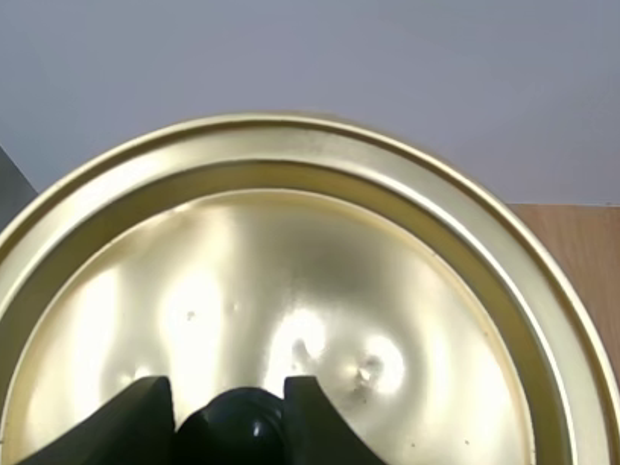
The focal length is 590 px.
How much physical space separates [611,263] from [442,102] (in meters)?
0.201

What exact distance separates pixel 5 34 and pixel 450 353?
48.1 cm

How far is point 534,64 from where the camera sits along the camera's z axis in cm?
43.6

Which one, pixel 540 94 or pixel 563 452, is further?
pixel 540 94

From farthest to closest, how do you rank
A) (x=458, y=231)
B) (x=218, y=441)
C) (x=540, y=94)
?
(x=540, y=94), (x=458, y=231), (x=218, y=441)

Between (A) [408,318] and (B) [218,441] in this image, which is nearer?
(B) [218,441]

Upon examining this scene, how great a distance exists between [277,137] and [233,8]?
0.316 m

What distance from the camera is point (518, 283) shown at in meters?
0.135

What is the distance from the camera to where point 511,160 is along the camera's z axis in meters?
0.516

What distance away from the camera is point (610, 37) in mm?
410

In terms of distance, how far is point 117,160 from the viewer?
6.00 inches

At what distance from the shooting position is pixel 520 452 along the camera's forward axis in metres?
0.133

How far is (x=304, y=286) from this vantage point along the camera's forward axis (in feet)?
0.489

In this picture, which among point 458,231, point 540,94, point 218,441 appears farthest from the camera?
point 540,94

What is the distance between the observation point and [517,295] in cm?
13.5

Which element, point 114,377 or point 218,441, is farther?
point 114,377

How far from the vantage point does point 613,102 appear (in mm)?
452

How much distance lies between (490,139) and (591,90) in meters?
0.085

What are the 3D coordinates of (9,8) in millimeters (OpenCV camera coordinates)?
(-235, -176, 458)

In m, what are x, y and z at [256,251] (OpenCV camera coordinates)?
(-0.014, 0.005, 0.152)

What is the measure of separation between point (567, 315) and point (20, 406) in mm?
134

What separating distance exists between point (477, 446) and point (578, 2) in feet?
1.158

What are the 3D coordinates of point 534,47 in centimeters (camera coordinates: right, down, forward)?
(15.8, -13.0, 42.4)
